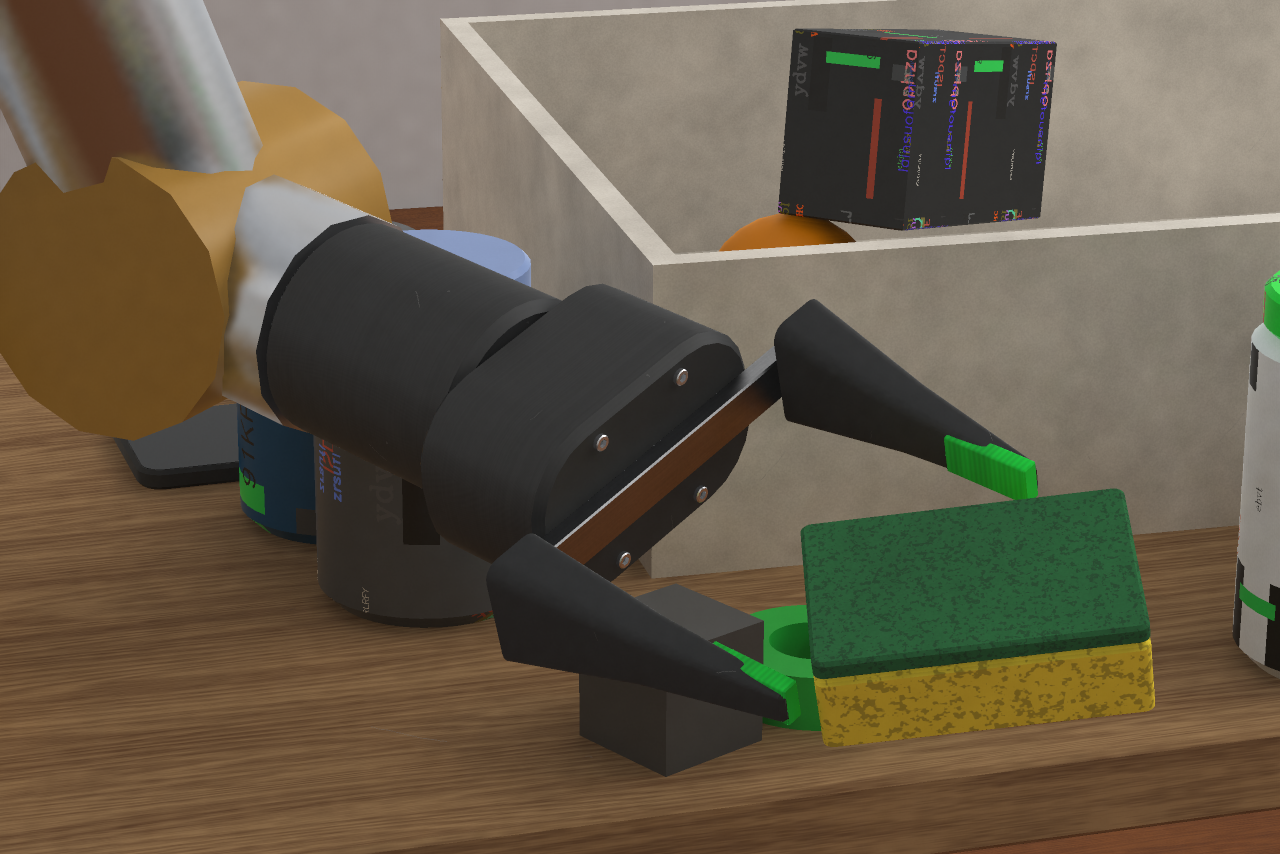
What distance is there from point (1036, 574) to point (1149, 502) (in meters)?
0.419

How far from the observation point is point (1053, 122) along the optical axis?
167.9cm

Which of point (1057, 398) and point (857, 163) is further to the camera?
point (857, 163)

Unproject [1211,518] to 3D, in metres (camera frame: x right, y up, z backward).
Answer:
(0.218, -0.035, -1.323)

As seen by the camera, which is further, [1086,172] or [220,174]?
[1086,172]

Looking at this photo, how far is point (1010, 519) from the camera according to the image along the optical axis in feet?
3.030

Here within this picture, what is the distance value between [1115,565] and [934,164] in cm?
54.3

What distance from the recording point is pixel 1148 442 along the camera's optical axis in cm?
130.6

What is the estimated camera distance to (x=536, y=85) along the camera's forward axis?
5.281ft

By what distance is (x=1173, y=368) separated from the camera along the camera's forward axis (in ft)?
4.259

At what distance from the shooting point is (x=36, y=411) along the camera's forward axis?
1446 millimetres

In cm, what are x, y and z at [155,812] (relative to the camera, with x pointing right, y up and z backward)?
(-15.2, -12.1, -108.9)

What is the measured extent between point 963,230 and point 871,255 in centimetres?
44.1

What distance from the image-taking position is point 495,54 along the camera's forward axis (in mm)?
1534

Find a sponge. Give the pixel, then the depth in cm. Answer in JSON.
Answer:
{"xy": [976, 618], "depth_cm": 89.6}

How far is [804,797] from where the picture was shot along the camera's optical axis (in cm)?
110.6

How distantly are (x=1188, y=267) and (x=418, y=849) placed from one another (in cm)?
39.4

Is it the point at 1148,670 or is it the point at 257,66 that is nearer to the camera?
the point at 1148,670
